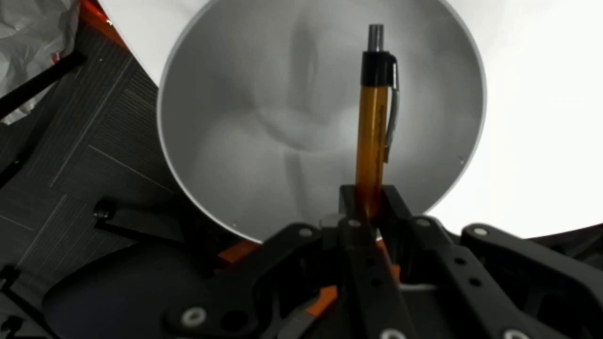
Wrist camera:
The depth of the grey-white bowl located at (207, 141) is 199 mm.
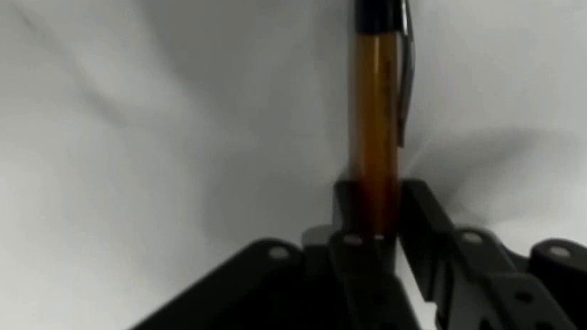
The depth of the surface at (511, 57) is 148 mm.
